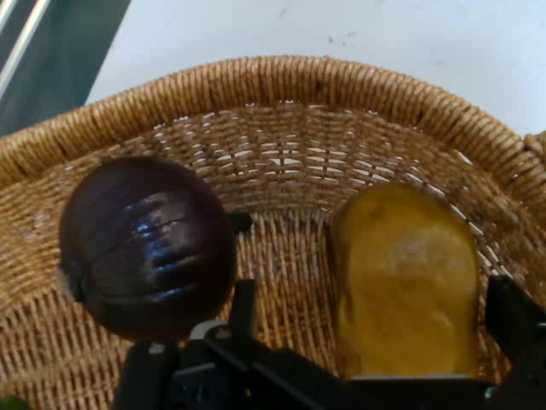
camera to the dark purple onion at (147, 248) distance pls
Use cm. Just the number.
18.8

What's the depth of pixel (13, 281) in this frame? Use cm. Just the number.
26.5

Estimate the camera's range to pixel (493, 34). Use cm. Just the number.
27.6

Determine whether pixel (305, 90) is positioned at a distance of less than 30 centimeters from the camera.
Yep.

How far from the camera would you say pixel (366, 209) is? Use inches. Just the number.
8.1

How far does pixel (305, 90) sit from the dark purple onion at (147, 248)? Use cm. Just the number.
9.0

